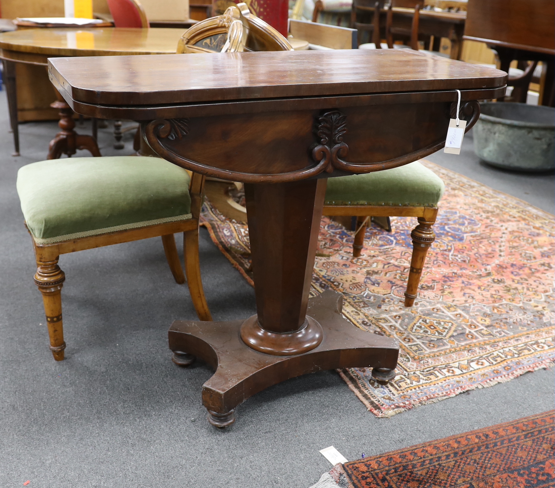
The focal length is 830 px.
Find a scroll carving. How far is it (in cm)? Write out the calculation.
Location: (320, 150)
Endpoints: (159, 153), (470, 128)
Span in pixels = sqrt((470 - 159)^2 + (153 - 128)^2) = 312 px
True span: about 57.4 cm
Depth = focal length * true span / span in pixels = 830 * 57.4 / 312 = 152.7 cm
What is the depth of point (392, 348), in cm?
183.2
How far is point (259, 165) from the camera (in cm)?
151.2
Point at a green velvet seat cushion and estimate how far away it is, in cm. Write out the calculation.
Location: (100, 196)
Endpoints: (21, 200), (188, 189)
Span in pixels = sqrt((188 - 21)^2 + (200 - 189)^2) = 167 px
True span: about 36.9 cm
Depth = focal length * true span / span in pixels = 830 * 36.9 / 167 = 183.4 cm
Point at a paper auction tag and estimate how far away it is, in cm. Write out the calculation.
Location: (454, 136)
Endpoints: (450, 153), (459, 118)
Span in pixels = sqrt((459 - 450)^2 + (153 - 118)^2) = 36 px
True span: about 6.9 cm
Depth = focal length * true span / span in pixels = 830 * 6.9 / 36 = 159.1 cm
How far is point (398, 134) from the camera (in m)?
1.591
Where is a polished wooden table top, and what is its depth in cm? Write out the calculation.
Location: (262, 76)
Endpoints: (53, 79), (502, 73)
Span in pixels = sqrt((502 - 53)^2 + (79 - 73)^2) = 449 px
True span: about 84.0 cm
Depth = focal length * true span / span in pixels = 830 * 84.0 / 449 = 155.3 cm
